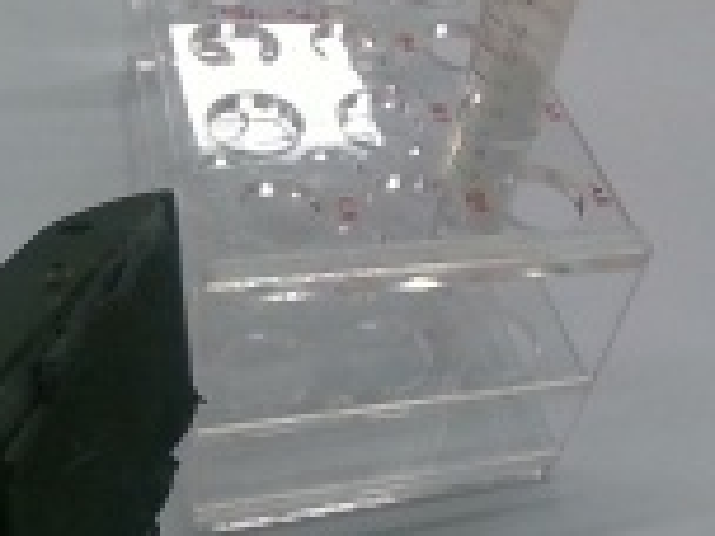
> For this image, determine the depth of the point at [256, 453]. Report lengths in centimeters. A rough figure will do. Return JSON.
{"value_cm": 22}
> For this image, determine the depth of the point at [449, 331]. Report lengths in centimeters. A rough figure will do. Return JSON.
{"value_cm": 19}
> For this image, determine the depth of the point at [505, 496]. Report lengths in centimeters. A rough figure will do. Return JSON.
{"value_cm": 22}
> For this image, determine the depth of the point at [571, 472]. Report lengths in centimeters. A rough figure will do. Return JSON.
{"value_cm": 23}
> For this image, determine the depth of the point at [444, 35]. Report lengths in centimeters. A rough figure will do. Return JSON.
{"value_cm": 22}
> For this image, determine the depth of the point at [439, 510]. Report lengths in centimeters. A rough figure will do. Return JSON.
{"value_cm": 22}
